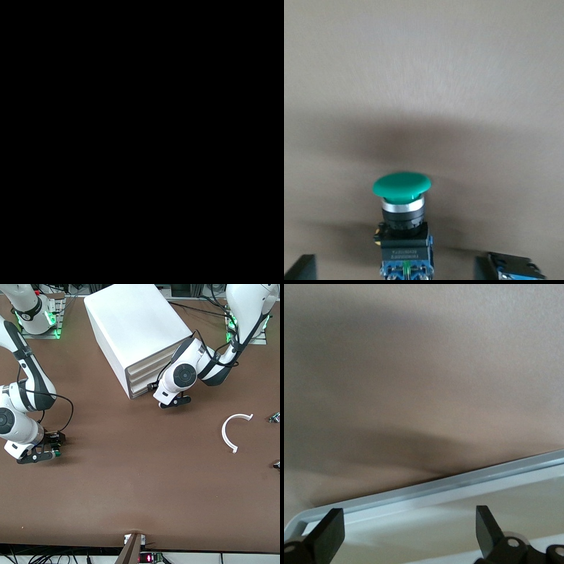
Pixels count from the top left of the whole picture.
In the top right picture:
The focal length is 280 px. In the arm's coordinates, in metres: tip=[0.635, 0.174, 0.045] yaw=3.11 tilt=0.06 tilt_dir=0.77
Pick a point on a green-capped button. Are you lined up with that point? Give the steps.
Green-capped button: at (402, 223)
Going straight down, the gripper lands at: (401, 247)
Offset right in the picture ≈ 0.001 m
Offset up in the picture ≈ 0.016 m
Picture right, in the arm's axes = (cos(yaw), sin(yaw)) = (cos(3.11), sin(3.11)) = (-1.000, 0.032)
Picture up, in the arm's axes = (-sin(yaw), cos(yaw)) = (-0.032, -1.000)
Move = offset right × picture right + offset up × picture up = 0.001 × (-1.000, 0.032) + 0.016 × (-0.032, -1.000) = (-0.002, -0.016) m
Target = tip + move = (0.635, 0.174) + (-0.002, -0.016) = (0.633, 0.158) m
Distance to move = √((-0.002)² + (-0.016)²) = 0.016 m
Lined up (within 0.02 m)? 0.016 < 0.02, so yes
